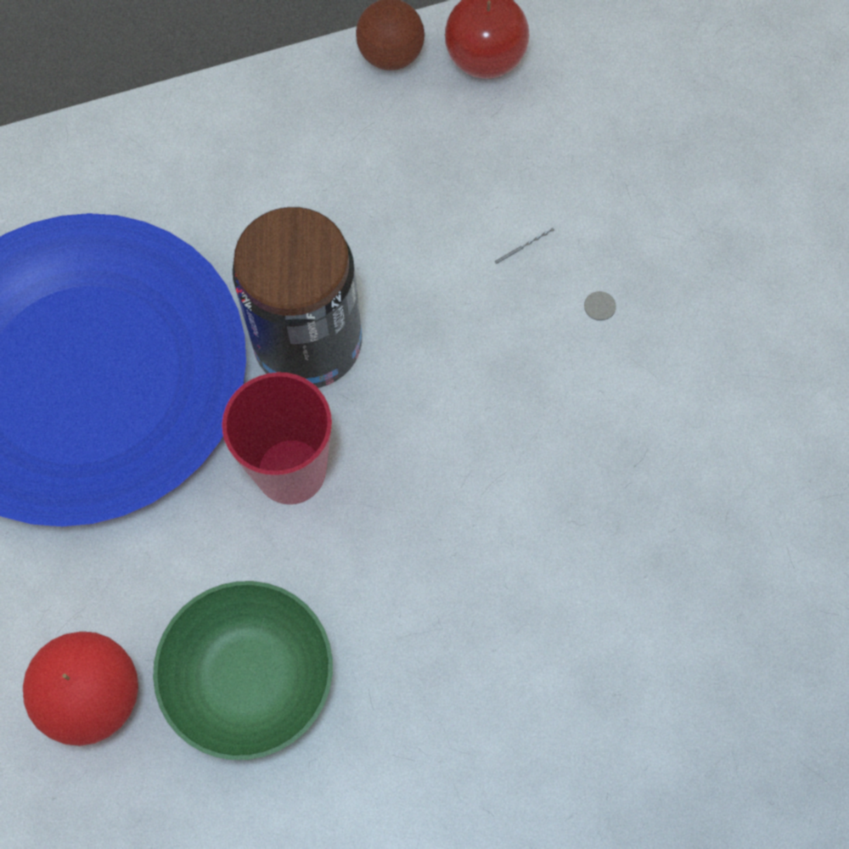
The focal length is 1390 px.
- Could you work out the distance between the bowl at x=243, y=670 and the coin at x=599, y=306? In mm, please. Leave out the unit.
= 388
- how far between the ball at x=390, y=34 and pixel x=229, y=310
In mm, please. Leave out the unit.
= 261
- Depth to the bowl at x=243, y=670, please. In mm, please. Leave out the unit.
= 980
- what depth is pixel x=272, y=452 at
In mm, please. Leave out the unit.
= 1038
